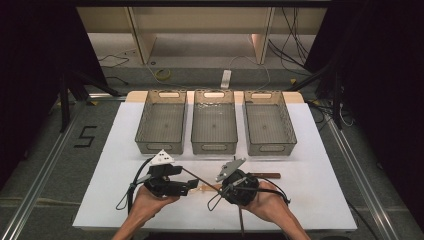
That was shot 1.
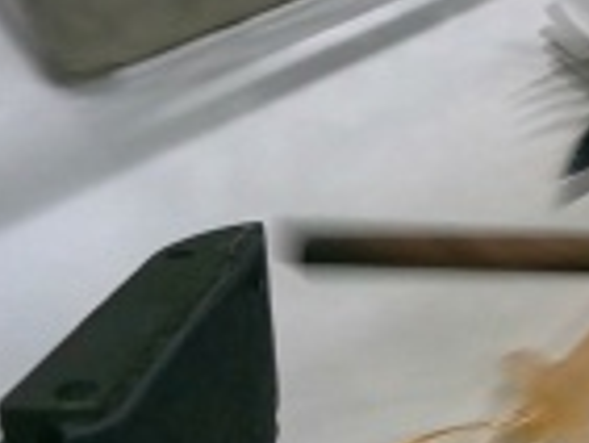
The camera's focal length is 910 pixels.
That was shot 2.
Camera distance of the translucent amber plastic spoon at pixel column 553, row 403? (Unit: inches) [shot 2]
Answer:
7.2
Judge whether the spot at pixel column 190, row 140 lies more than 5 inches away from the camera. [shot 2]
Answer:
yes
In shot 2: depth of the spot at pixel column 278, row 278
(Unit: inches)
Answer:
8.1
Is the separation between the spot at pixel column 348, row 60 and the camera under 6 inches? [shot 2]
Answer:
no
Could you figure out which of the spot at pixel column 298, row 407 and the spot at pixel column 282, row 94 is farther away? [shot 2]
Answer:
spot at pixel column 282, row 94
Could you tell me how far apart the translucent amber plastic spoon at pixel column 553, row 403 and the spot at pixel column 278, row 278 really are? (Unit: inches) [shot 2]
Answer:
2.6
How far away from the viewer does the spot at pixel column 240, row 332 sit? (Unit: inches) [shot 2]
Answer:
3.6
